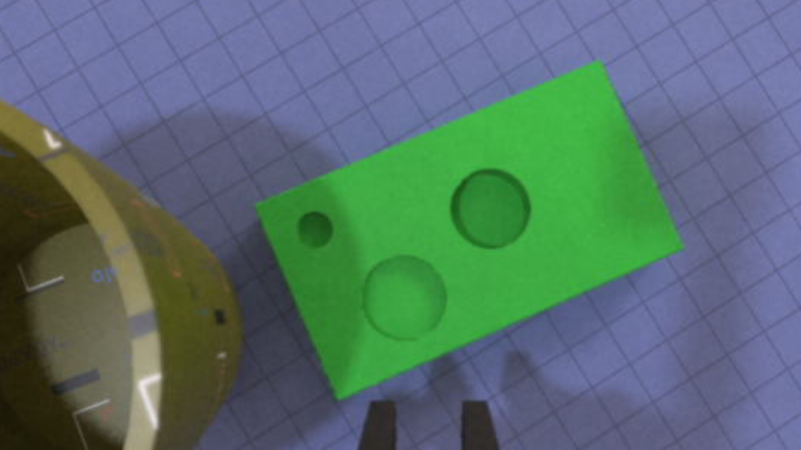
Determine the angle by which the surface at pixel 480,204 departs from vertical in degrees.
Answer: 90
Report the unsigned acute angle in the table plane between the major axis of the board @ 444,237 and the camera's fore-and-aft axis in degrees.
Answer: 67
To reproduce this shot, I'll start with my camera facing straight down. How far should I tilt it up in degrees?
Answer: 6
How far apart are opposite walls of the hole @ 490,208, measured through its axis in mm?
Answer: 21
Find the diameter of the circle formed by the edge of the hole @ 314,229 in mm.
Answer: 9
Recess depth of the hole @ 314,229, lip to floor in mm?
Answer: 4
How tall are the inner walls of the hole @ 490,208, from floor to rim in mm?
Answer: 9
